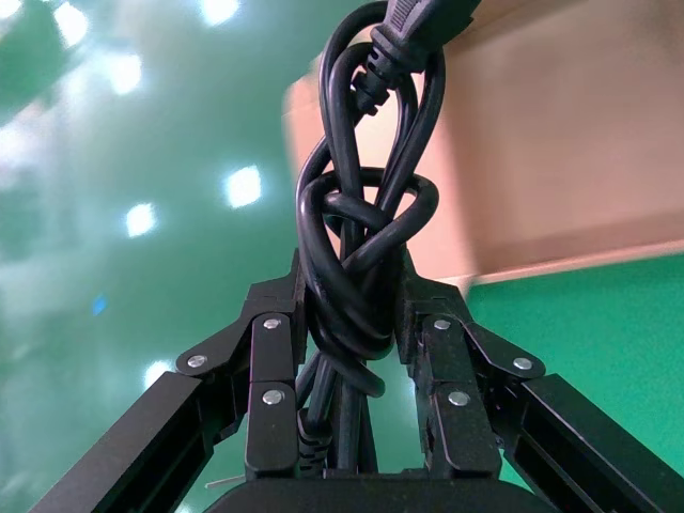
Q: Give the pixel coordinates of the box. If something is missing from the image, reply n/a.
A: (597, 138)
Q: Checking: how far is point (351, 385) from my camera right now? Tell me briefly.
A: The camera is 14.9 cm from point (351, 385).
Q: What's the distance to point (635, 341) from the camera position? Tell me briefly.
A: The camera is 37.1 cm from point (635, 341).
